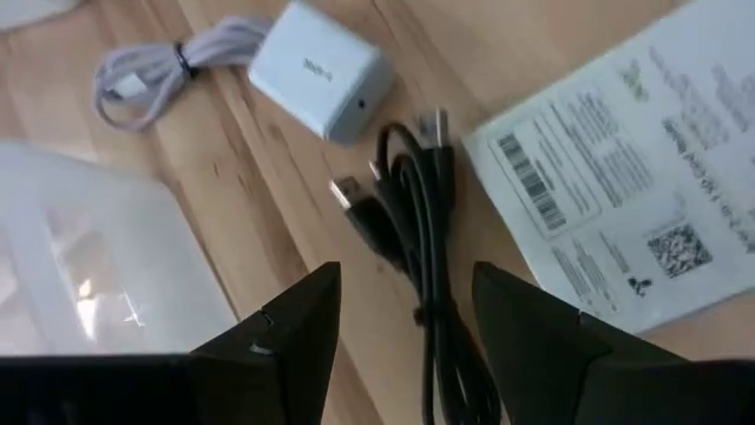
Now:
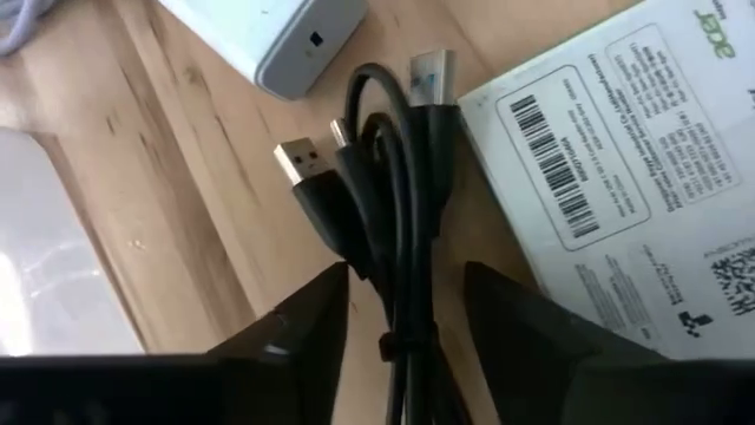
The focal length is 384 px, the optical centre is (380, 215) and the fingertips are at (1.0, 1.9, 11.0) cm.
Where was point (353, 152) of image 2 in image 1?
[385, 183]
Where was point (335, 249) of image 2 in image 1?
[378, 252]
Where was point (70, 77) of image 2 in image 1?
[189, 139]
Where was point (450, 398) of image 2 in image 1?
[468, 351]
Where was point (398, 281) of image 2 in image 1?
[423, 270]
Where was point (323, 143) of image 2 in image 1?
[365, 176]
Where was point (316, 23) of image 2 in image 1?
[362, 94]
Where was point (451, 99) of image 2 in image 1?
[448, 142]
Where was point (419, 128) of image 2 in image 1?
[428, 164]
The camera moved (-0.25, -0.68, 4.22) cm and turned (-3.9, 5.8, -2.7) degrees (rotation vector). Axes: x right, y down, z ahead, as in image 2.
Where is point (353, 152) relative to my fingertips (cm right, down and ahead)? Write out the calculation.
In image 1: (385, 183)
Lens distortion: small
Corrected for the turn = (385, 183) rotated by (3.9, -5.8, 2.7) degrees = (348, 156)
Shift in x = 348 - 353 = -5 px, too small to triangulate
Depth by eye ≈ 9.6 cm
Right of the camera = (x - centre x) × depth / focal length = (353 - 380) × 9.6 / 384 = -0.7 cm
Down from the camera = (y - centre y) × depth / focal length = (152 - 215) × 9.6 / 384 = -1.6 cm
From the fingertips = (right, down, depth) - fingertips = (-0.7, -1.6, 9.6) - (1.0, 1.9, 11.0) = (-1.7, -3.5, -1.4) cm
Is that point where the fingertips would close? no
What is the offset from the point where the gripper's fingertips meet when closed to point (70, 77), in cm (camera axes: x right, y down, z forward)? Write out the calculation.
In image 1: (189, 139)
Lens distortion: small
Corrected for the turn = (189, 139) rotated by (3.9, -5.8, 2.7) degrees = (139, 95)
Shift in x = 139 - 70 = 69 px
Pixels from centre = 139 - 380 = -241 px
Depth = (focal length × move right - pixels from centre × move ahead) / shift = (384 × (-0.25) - (-241) × 4.22) / 69 = (-96 - (-1017.02)) / 69 = 921.02 / 69 = 13.3 cm
Right of the camera ≈ -10.9 cm
Down from the camera ≈ -4.9 cm
From the fingertips = (right, down, depth) - fingertips = (-10.9, -4.9, 13.3) - (1.0, 1.9, 11.0) = (-11.9, -6.8, 2.3) cm
Is that point where the fingertips would close? no
